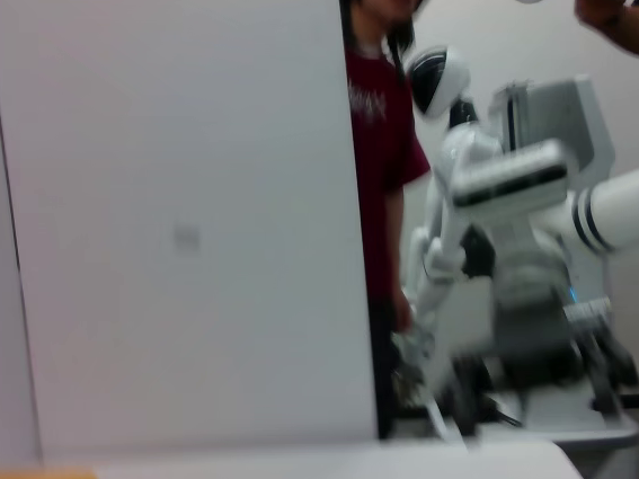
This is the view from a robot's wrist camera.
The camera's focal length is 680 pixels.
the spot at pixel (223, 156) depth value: 78 centimeters
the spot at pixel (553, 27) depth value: 267 centimeters
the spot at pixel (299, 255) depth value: 80 centimeters
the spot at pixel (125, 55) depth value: 77 centimeters
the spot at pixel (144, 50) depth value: 77 centimeters
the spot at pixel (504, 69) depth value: 267 centimeters
